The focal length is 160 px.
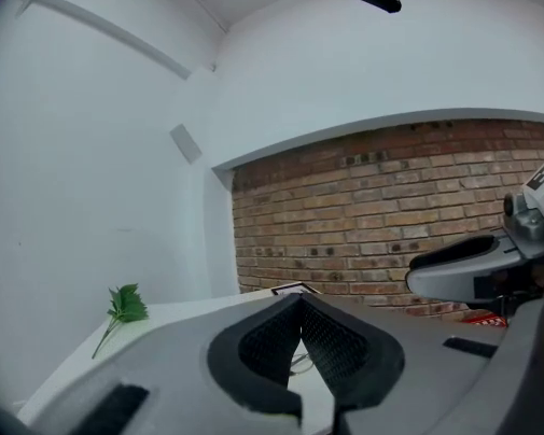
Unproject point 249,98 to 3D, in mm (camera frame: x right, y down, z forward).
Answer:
(-152, -690, 825)

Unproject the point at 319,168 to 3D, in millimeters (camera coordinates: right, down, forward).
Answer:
(228, -242, 749)

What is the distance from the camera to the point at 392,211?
0.565 meters

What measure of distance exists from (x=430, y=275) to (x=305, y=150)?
2.656 ft

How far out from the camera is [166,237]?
32.40 inches

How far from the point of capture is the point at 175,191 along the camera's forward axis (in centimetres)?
89.2

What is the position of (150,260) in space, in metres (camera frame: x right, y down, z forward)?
(-0.616, 0.212, 0.731)

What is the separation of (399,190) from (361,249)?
307 mm

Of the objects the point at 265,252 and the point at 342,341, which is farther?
the point at 265,252

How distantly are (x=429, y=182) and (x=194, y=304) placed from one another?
1.089 meters

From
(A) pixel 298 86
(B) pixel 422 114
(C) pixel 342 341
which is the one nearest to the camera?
(C) pixel 342 341

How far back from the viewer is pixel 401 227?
543 millimetres

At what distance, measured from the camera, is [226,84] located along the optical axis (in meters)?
0.960

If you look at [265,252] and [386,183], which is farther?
[265,252]

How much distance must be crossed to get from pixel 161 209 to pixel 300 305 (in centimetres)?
95.2

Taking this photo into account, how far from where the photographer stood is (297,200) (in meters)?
0.803

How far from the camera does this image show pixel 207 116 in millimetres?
928

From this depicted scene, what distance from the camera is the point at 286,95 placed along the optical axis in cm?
69.8

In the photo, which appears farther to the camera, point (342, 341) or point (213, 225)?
point (213, 225)

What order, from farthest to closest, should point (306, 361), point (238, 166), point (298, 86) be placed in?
point (238, 166) > point (298, 86) > point (306, 361)

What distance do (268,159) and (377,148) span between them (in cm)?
58.2

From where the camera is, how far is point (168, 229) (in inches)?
33.03

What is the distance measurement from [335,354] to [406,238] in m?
0.702
